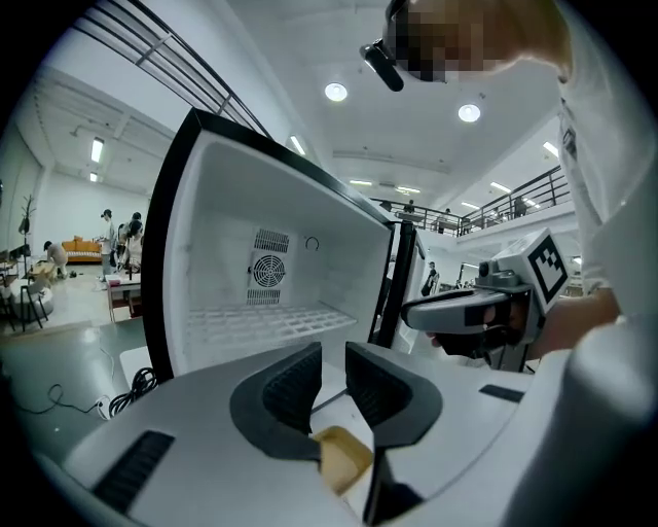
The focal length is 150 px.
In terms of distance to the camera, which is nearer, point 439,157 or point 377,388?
point 377,388

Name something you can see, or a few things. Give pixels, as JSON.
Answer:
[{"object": "container", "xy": [343, 458]}]

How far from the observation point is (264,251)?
0.363 metres

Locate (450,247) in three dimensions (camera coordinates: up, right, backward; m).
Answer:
(0.610, 4.087, -4.522)

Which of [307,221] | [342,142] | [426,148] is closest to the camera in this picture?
[307,221]

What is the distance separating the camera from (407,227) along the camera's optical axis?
1.107 feet

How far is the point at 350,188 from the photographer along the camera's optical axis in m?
0.233

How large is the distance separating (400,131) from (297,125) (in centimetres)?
283.5

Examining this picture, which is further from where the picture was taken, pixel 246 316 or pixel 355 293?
pixel 355 293

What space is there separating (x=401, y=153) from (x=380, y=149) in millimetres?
675

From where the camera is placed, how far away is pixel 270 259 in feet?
1.203

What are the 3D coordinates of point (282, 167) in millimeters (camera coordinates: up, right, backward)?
(112, -56, -156)

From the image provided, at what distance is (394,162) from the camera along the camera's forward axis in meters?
4.538

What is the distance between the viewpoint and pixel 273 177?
17.3 cm

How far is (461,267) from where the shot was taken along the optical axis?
4698 millimetres

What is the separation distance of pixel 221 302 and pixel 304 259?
0.801 ft

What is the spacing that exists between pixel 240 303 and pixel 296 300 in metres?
0.161

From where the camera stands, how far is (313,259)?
0.466 m
